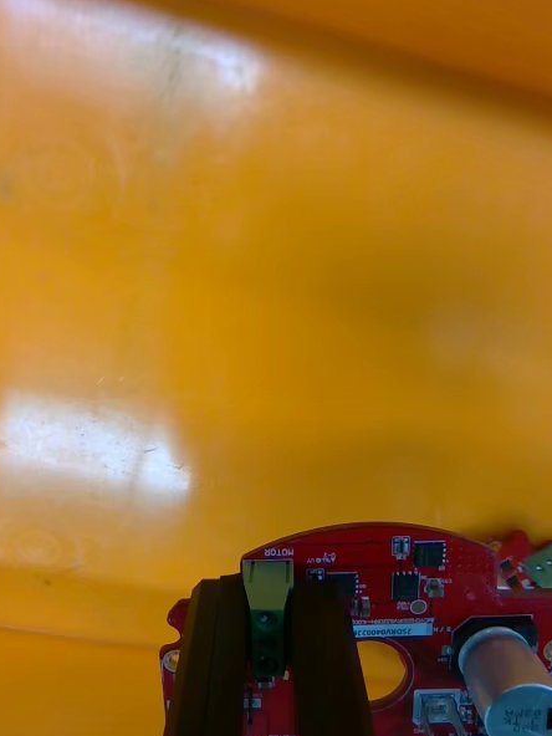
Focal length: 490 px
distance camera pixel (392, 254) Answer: 158 millimeters
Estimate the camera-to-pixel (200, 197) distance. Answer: 150 millimeters
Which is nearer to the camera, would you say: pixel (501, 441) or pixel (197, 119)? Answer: pixel (197, 119)
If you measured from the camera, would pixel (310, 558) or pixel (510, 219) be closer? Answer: pixel (310, 558)
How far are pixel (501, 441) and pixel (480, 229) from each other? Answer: 83 millimeters
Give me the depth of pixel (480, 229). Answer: 155 millimeters
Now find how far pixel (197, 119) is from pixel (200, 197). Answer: 22 millimeters
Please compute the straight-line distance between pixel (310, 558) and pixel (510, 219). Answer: 121 millimeters
